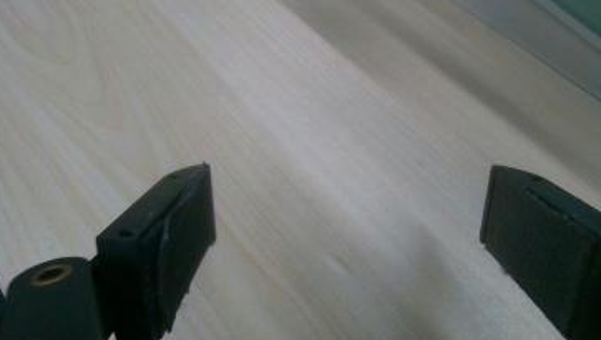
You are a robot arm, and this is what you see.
**Question:** Report the depth value at the spot at pixel x=503, y=325.
**Answer:** The spot at pixel x=503, y=325 sits about 114 mm away.

**Question:** Compute the depth of the spot at pixel x=29, y=188 in camera coordinates.
**Answer:** Somewhere near 142 mm.

**Question:** How far is the spot at pixel x=596, y=140 from me, looking through this camera?
**Answer:** Looks like 137 mm.

**Question:** is the spot at pixel x=306, y=171 further away than 91 mm from cam
**Answer:** yes

**Question:** Estimate the real-world distance between the spot at pixel x=596, y=140 and the spot at pixel x=522, y=22.
**Answer:** Estimated: 59 mm.

**Question:** Compute the depth of the spot at pixel x=294, y=108 in camera coordinates.
**Answer:** The camera is 149 mm from the spot at pixel x=294, y=108.

**Question:** Compute the depth of the spot at pixel x=522, y=22 in camera coordinates.
**Answer:** Looks like 153 mm.

**Question:** How far is the spot at pixel x=43, y=165 from where the picture was taken?
**Answer:** About 145 mm from the camera.

